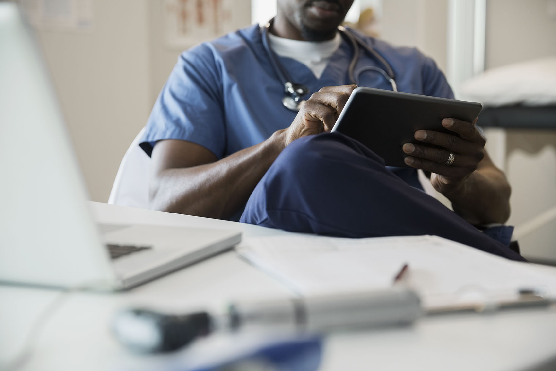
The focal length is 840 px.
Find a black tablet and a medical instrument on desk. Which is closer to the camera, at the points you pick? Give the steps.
Black tablet: pixel (397, 119), depth ≈ 94.1 cm
Medical instrument on desk: pixel (269, 317), depth ≈ 56.1 cm
Depths: 56.1 < 94.1
Answer: medical instrument on desk
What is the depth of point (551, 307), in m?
0.618
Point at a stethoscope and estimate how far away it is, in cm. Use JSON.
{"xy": [302, 89], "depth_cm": 122.5}
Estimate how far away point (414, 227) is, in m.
0.760
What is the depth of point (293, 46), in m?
1.337
